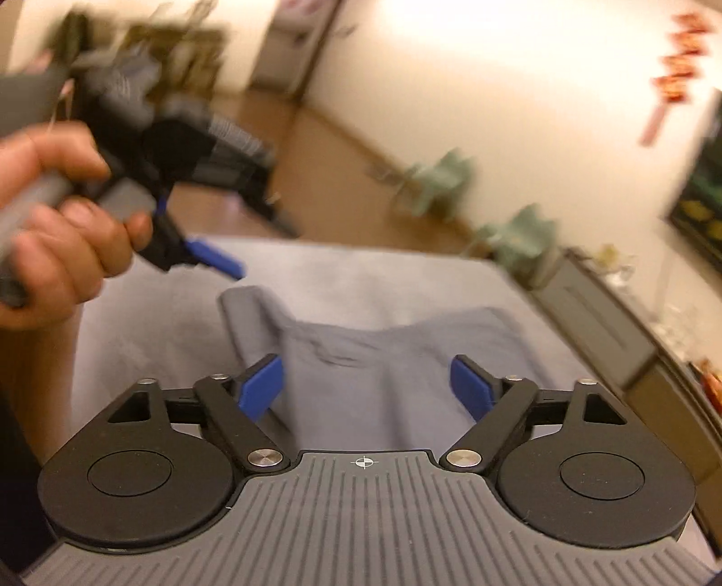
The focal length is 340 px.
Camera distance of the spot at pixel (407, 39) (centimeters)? 256.2 cm
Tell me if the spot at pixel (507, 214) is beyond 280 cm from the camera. No
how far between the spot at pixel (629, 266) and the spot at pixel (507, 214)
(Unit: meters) 0.869 m
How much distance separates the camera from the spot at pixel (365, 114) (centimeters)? 308.7 cm
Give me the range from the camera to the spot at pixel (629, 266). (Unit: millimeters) 1255 mm
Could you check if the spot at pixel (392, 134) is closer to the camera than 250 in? Yes
